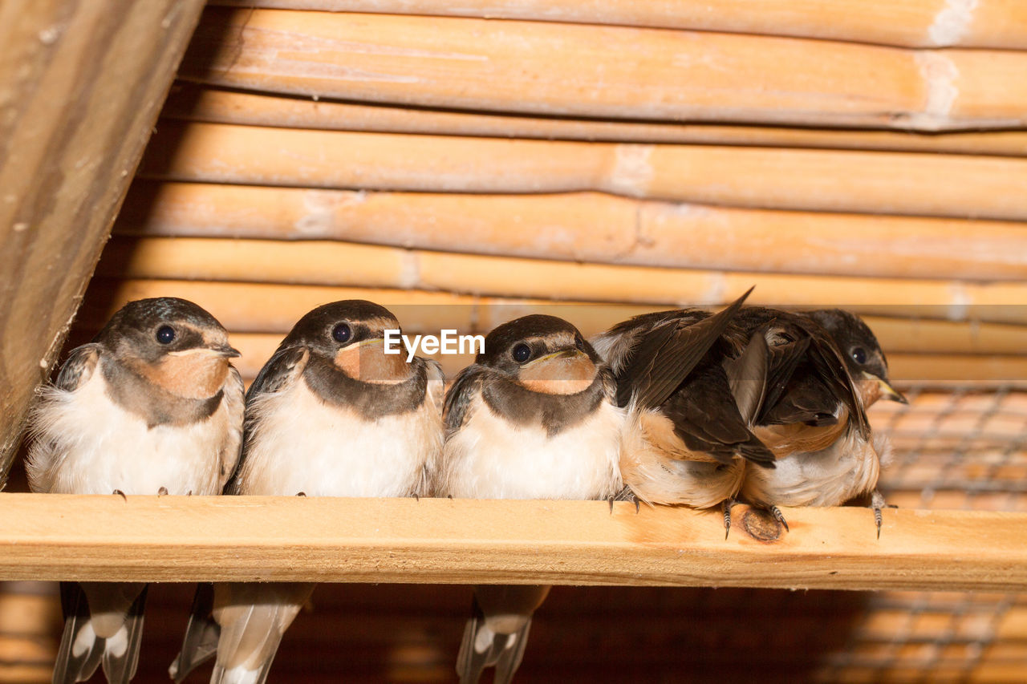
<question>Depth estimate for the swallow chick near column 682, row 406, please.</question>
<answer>0.40 m.</answer>
